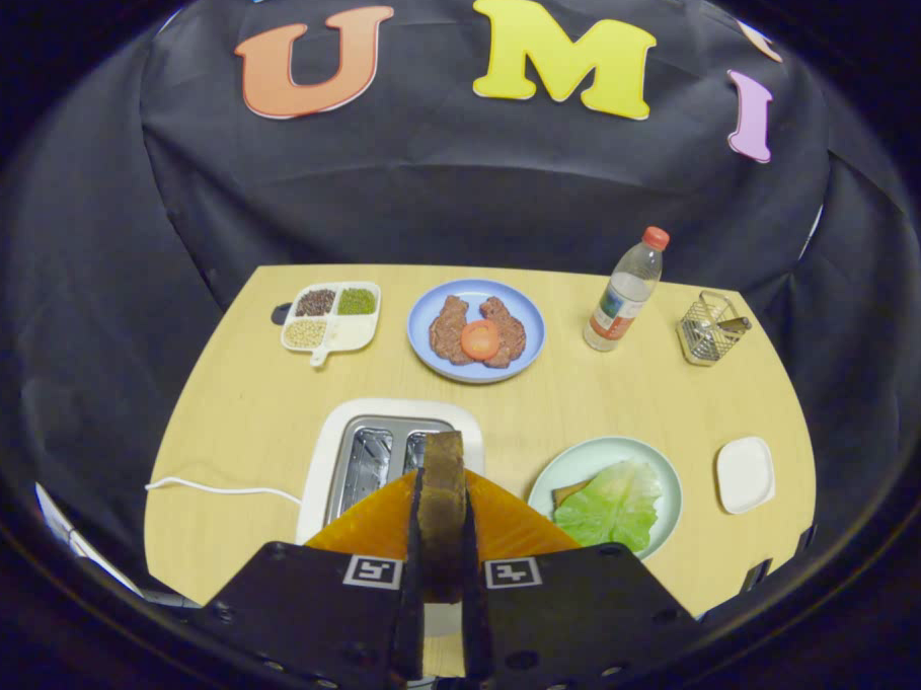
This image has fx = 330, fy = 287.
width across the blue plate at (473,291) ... 8.2 in.
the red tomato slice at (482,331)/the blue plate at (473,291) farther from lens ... The blue plate.
